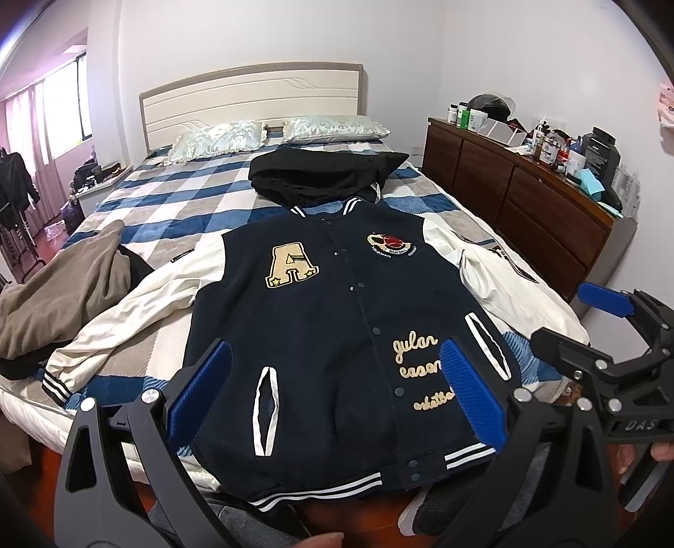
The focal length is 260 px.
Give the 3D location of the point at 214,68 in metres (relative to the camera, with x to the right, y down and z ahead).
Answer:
(-0.896, -1.519, 1.318)

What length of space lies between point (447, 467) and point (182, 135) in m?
2.224

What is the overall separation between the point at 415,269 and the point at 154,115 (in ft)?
7.202

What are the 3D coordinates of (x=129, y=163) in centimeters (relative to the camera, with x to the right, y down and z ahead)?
(-179.1, -95.4, 156.8)

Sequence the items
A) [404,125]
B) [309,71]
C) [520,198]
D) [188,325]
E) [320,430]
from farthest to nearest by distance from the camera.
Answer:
[404,125]
[309,71]
[520,198]
[188,325]
[320,430]

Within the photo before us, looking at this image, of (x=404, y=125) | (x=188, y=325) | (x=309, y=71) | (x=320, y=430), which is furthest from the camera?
(x=404, y=125)

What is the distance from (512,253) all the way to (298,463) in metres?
0.717

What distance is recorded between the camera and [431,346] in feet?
1.263

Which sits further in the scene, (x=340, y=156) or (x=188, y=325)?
(x=340, y=156)

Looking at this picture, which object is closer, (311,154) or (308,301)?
(308,301)

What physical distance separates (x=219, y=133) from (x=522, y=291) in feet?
6.123

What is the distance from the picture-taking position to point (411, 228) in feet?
2.067

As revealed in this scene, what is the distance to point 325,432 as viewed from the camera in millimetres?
287

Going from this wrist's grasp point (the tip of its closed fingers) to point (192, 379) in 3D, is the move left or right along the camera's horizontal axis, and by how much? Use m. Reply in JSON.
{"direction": "left", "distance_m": 0.050}

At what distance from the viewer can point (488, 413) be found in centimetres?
6.6

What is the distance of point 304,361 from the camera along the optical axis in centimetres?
36.4

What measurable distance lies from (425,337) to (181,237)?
28.17 inches

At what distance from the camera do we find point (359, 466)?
0.269 m

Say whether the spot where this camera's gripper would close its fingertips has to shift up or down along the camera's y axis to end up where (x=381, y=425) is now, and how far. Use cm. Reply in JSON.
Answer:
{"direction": "down", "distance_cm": 17.1}

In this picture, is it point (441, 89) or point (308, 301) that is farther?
point (441, 89)

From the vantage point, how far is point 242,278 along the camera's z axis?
494 mm

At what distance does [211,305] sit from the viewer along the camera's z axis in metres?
0.423

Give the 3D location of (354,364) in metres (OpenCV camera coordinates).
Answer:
(0.029, 0.134, 0.361)

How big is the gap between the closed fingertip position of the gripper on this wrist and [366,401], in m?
0.243

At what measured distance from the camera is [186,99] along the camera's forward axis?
4.567ft

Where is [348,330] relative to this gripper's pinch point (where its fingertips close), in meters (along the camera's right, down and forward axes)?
(0.023, 0.056, 0.270)

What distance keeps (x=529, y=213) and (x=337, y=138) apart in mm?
1178
